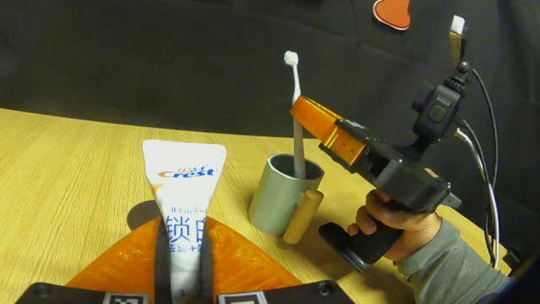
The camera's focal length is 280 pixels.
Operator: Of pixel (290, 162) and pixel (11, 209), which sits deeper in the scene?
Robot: pixel (290, 162)
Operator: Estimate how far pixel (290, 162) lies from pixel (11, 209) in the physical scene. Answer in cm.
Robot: 42
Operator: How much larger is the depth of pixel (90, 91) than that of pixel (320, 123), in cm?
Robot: 20
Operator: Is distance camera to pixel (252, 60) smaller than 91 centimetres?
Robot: yes
